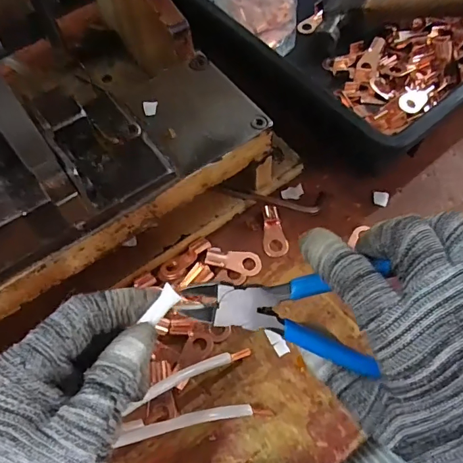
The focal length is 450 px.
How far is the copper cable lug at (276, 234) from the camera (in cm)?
35.1
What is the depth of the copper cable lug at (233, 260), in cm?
33.9
